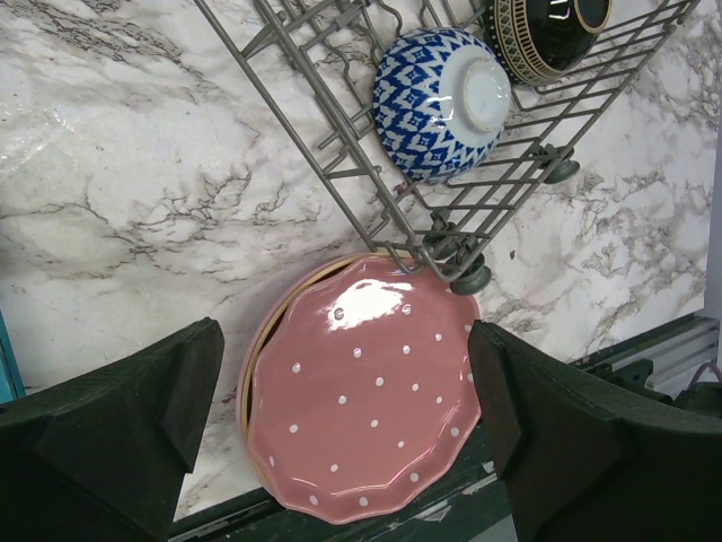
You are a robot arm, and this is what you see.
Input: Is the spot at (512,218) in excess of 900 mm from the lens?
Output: No
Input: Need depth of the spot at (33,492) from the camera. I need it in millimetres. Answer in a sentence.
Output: The spot at (33,492) is at a depth of 66 mm.
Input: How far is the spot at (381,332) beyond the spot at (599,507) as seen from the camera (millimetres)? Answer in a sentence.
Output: The difference in camera distance, the spot at (381,332) minus the spot at (599,507), is 252 mm.
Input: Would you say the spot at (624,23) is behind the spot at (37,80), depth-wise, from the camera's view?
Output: Yes
